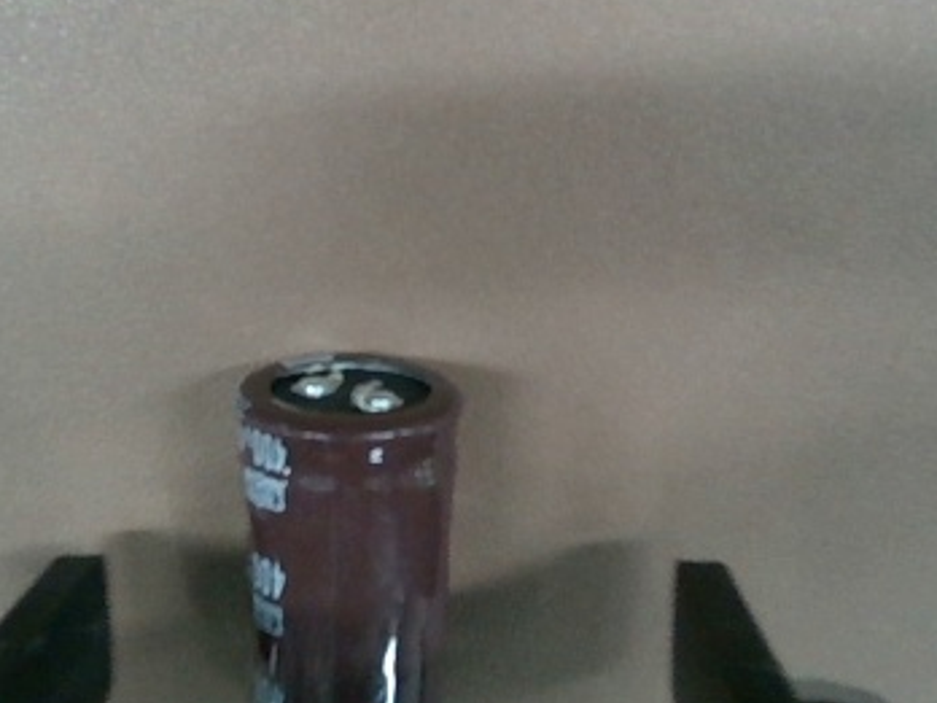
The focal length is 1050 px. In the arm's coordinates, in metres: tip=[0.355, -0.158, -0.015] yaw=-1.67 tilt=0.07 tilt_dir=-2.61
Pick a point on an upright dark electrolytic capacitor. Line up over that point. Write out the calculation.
Upright dark electrolytic capacitor: at (345, 599)
Spot straight below the gripper: (389, 627)
Error right in the picture ≈ -0.004 m
Error up in the picture ≈ 0.021 m
Picture right, in the arm's axes = (cos(yaw), sin(yaw)) = (cos(-1.67), sin(-1.67)) = (-0.099, -0.995)
Picture up, in the arm's axes = (-sin(yaw), cos(yaw)) = (0.995, -0.099)
Move = error right × picture right + error up × picture up = -0.004 × (-0.099, -0.995) + 0.021 × (0.995, -0.099) = (0.021, 0.002) m
Goal = tip + move = (0.355, -0.158) + (0.021, 0.002) = (0.376, -0.156) m
Length of the move = √(0.021² + 0.002²) = 0.021 m
Already lined up (within 0.02 m)? 0.021 ≥ 0.02, so no
